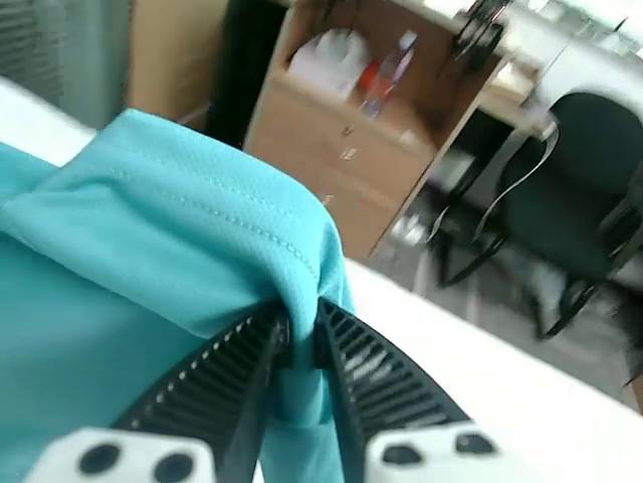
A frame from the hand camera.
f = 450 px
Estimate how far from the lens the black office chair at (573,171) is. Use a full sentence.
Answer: Measured from the camera, the black office chair at (573,171) is 1.83 meters away.
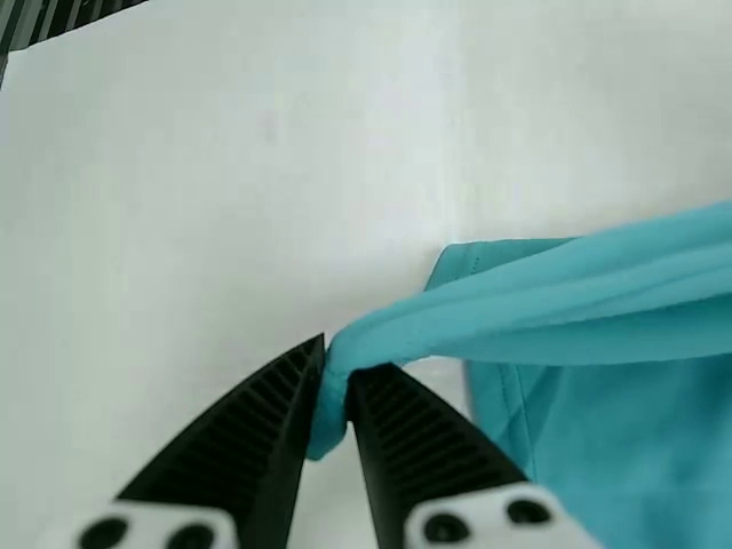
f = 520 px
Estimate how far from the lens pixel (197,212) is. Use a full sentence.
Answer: Measured from the camera, pixel (197,212) is 0.32 meters away.
